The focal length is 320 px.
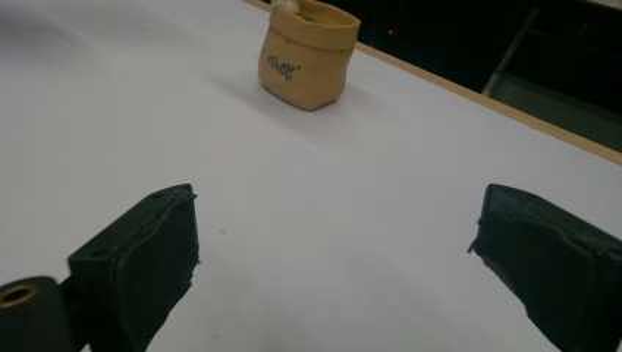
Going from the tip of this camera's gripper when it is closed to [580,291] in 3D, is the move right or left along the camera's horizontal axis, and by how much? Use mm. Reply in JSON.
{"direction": "right", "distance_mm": 44}

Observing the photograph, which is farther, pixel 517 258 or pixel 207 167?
pixel 207 167

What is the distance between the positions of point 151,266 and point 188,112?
21.6 centimetres

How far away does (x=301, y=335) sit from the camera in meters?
0.141

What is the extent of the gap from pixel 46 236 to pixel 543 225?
20.2 cm

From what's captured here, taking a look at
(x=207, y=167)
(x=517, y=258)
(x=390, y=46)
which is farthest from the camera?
(x=390, y=46)

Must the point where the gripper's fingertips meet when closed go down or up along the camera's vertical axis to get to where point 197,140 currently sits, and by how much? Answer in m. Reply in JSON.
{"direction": "up", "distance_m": 0.033}

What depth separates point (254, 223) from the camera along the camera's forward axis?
0.606 ft

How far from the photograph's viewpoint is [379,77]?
393mm

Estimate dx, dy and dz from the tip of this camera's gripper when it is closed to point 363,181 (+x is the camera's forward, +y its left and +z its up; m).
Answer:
(0.119, -0.029, 0.003)

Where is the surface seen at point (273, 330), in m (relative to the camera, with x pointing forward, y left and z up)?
(0.141, 0.016, -0.069)

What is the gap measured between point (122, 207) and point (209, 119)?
0.345 feet

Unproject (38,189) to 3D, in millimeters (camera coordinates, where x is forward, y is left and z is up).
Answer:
(176, 151, -8)

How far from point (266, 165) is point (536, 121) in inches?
15.42

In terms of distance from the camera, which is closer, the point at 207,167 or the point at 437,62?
the point at 207,167

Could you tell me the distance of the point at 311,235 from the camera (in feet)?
0.607

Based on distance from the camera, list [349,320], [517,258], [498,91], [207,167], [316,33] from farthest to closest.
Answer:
[498,91] > [316,33] > [207,167] > [349,320] > [517,258]

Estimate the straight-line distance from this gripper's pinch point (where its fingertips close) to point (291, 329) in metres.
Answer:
0.071

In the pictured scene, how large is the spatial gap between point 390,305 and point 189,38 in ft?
1.211

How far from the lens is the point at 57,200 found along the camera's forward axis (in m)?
0.173

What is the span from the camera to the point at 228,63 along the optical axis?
0.346m

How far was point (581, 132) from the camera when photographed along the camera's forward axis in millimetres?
1384

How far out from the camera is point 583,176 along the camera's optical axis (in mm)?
292

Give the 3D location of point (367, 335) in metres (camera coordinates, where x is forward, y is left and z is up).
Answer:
(0.146, -0.026, -0.073)

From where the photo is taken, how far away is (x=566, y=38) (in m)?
1.305

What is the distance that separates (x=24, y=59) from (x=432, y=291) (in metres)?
0.372

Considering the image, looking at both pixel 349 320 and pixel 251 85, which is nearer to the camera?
pixel 349 320
